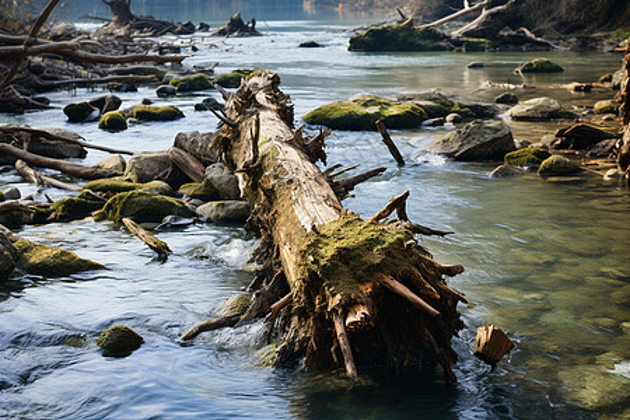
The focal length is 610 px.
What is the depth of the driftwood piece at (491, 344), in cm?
332.8
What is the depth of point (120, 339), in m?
4.34
